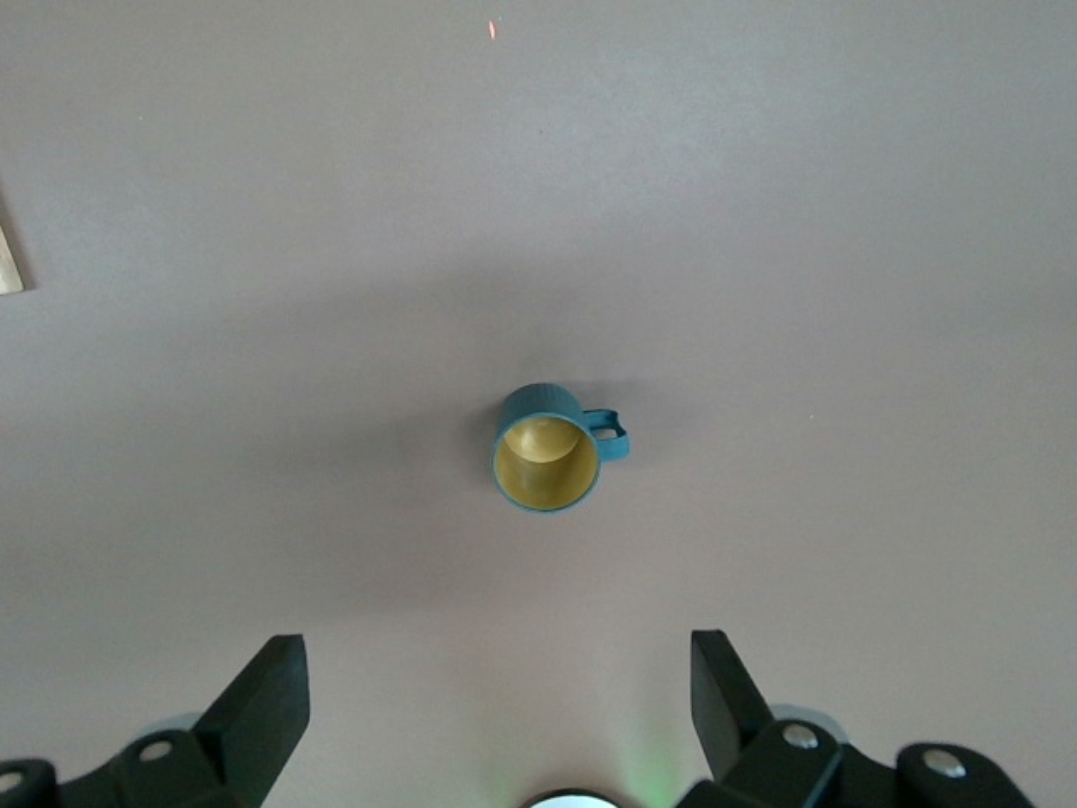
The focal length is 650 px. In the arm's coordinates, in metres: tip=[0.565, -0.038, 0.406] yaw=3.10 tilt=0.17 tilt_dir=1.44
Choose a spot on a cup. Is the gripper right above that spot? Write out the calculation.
Cup: at (551, 446)
Spot straight below the gripper: (532, 341)
Offset right in the image ≈ 0.015 m
Offset up in the image ≈ -0.094 m
Image right, in the arm's axes = (cos(yaw), sin(yaw)) = (cos(3.10), sin(3.10)) = (-0.999, 0.042)
Image up, in the arm's axes = (-sin(yaw), cos(yaw)) = (-0.042, -0.999)
Move = offset right × image right + offset up × image up = 0.015 × (-0.999, 0.042) + (-0.094) × (-0.042, -0.999) = (-0.011, 0.095) m
Target = tip + move = (0.565, -0.038) + (-0.011, 0.095) = (0.554, 0.057) m
Length of the move = √((-0.011)² + 0.095²) = 0.096 m
Lined up (within 0.02 m)? 0.096 ≥ 0.02, so no
